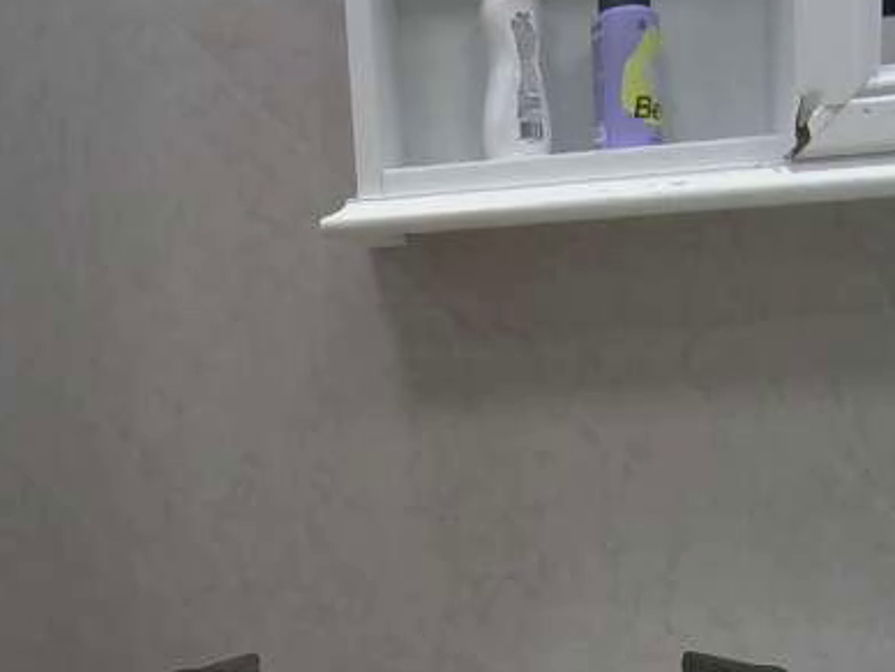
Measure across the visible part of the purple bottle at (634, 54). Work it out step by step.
Actual span ≈ 4.3 cm
Edge pixels: (593, 56), (660, 54)
Apparent span = sqrt((660 - 593)^2 + (56 - 54)^2) = 67 px
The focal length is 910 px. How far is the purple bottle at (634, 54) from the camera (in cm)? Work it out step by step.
Distance = focal length * actual span / apparent span = 910 * 4.3 / 67 = 58.4 cm
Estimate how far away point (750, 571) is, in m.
0.686
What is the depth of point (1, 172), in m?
0.747
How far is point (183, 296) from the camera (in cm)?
73.4
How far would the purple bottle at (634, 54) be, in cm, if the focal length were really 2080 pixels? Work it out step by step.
Distance = focal length * actual span / apparent span = 2080 * 4.3 / 67 = 133.5 cm
